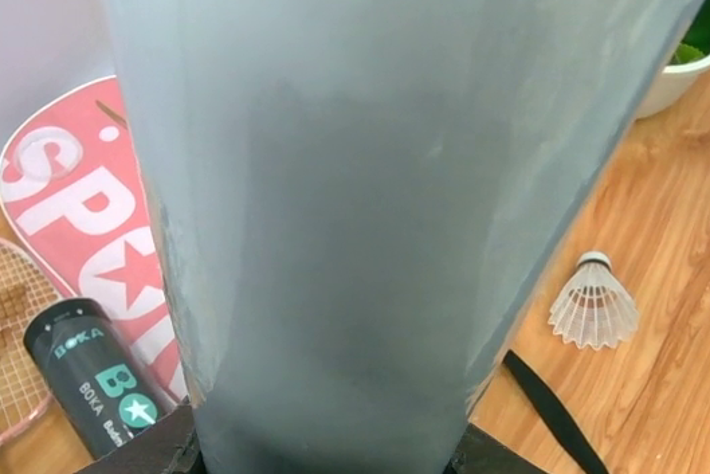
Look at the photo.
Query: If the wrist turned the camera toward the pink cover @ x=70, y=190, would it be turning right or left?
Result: left
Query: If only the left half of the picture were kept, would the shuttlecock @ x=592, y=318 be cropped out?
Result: yes
